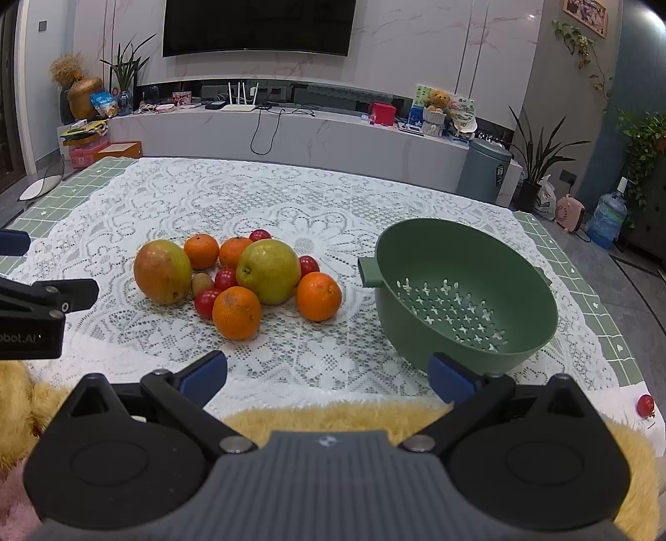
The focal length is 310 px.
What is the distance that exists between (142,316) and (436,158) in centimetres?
177.2

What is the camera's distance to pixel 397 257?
338 mm

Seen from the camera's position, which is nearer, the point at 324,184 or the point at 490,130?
the point at 324,184

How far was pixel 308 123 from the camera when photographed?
160.8cm

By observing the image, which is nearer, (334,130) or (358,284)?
(358,284)

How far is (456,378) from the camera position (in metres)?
0.102

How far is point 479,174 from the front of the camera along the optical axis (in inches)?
58.06

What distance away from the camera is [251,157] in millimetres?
1747

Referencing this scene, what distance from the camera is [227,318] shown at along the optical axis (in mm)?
258

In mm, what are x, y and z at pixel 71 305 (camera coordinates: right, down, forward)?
(-143, 14, 129)

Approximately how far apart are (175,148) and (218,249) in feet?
5.980

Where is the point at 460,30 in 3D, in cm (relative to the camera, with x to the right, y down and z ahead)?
(80.7, -152.9, 132.2)

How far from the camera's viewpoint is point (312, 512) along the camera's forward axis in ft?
0.124

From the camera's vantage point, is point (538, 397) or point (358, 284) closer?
point (538, 397)

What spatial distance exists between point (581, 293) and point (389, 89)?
1.726m

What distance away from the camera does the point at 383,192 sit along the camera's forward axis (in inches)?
23.01

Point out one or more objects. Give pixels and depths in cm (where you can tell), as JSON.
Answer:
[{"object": "empty green colander", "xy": [464, 291], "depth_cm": 36.5}, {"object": "mango", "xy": [162, 271], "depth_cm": 27.1}, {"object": "yellow fluffy fabric", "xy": [333, 416]}, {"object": "small kiwi", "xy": [202, 284], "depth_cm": 30.3}, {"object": "green pear", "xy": [269, 271], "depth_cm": 28.6}]

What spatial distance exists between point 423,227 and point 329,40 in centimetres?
170.9
